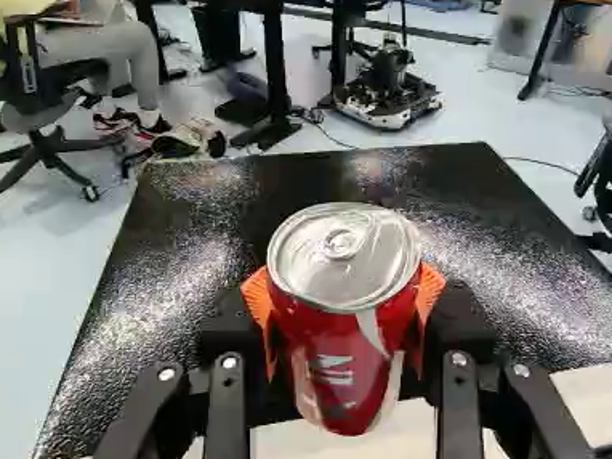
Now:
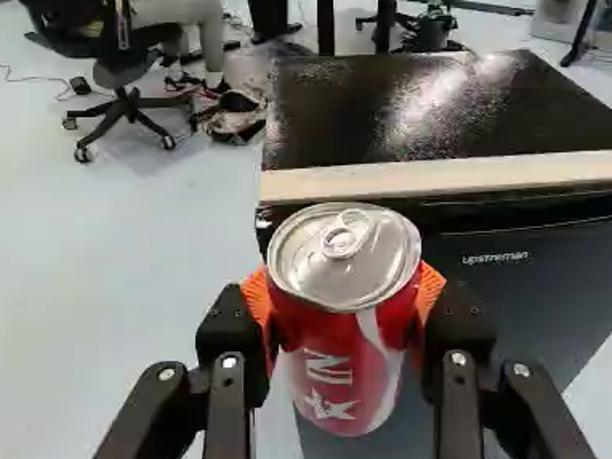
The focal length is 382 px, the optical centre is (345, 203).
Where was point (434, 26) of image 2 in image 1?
[390, 61]
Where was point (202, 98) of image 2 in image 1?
[136, 138]
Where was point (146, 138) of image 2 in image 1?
[65, 188]
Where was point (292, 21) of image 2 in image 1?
[245, 48]
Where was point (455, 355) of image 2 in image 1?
on the gripper
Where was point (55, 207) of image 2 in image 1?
out of view
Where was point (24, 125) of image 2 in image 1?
out of view
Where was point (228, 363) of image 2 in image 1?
on the gripper
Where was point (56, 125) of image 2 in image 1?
out of view
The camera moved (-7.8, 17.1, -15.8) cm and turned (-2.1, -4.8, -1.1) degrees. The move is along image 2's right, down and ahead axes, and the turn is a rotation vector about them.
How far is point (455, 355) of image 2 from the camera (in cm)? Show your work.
Same point in image 1: it moves with the camera, so can't triangulate
Depth by eye ≈ 12.8 cm
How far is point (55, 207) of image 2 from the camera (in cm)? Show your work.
Same point in image 1: out of view, so can't triangulate
Depth by eye ≈ 159.0 cm
